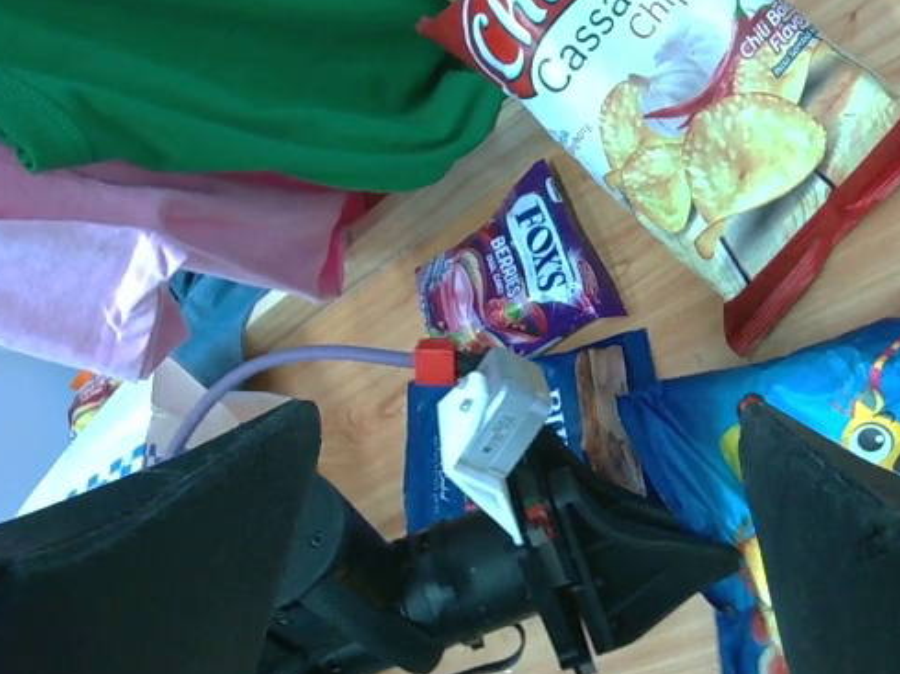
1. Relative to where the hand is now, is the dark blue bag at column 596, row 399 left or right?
Right
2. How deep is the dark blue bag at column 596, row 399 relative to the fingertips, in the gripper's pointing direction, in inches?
Approx. 6.9 inches
